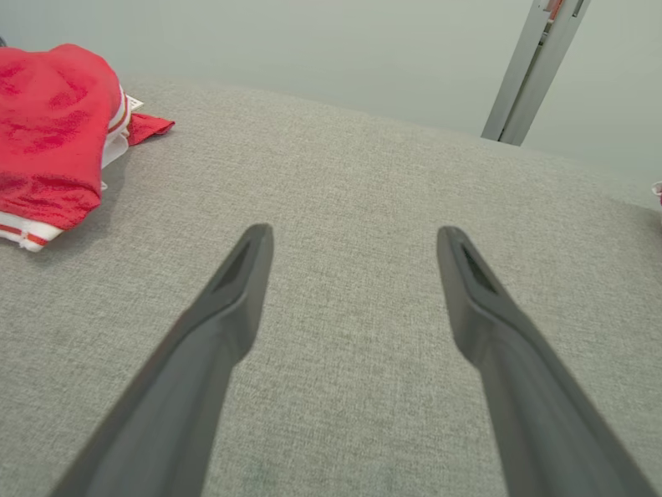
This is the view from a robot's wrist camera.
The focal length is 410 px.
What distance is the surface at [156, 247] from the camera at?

238 mm.

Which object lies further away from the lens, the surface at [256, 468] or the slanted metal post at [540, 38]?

The slanted metal post at [540, 38].

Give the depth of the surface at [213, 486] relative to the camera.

162 mm.

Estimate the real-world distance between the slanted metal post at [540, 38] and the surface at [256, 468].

694 mm.

